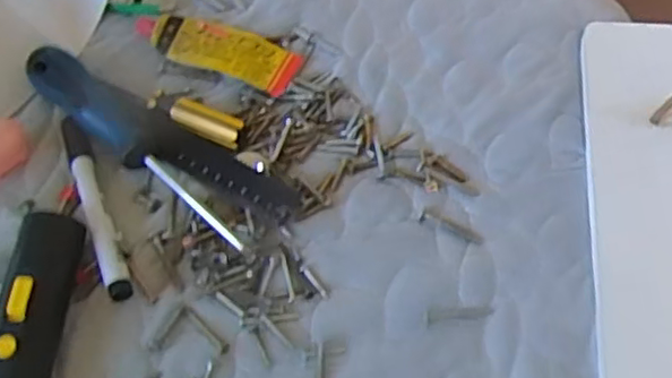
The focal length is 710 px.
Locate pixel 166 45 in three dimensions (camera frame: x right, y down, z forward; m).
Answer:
(-0.115, -0.097, 0.481)

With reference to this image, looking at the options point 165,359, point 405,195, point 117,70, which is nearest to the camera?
point 165,359

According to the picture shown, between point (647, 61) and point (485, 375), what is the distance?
248 mm

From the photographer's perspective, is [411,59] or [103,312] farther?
[411,59]

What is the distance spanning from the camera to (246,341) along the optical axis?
0.395m

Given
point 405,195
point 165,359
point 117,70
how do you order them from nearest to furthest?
point 165,359
point 405,195
point 117,70

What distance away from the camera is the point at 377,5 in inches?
20.04

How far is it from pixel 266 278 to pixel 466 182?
0.138 meters

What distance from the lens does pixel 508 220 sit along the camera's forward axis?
16.85 inches

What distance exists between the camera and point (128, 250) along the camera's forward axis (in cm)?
42.0

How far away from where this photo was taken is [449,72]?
0.481 meters

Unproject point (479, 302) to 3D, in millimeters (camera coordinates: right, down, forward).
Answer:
(82, 65, 403)

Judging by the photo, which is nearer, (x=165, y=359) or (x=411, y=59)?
(x=165, y=359)

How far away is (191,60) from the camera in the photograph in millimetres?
478

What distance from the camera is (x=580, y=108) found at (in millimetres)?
468

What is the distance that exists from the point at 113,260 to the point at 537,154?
268mm

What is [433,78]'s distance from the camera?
1.572ft

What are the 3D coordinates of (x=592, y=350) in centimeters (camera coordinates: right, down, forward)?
(14.1, 8.9, 38.8)

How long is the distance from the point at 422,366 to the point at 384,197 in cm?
10.6

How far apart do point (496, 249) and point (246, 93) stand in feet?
0.628

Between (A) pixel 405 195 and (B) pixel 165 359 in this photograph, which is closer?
(B) pixel 165 359

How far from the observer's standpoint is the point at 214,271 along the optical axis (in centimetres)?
41.4

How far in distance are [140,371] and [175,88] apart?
7.49 inches
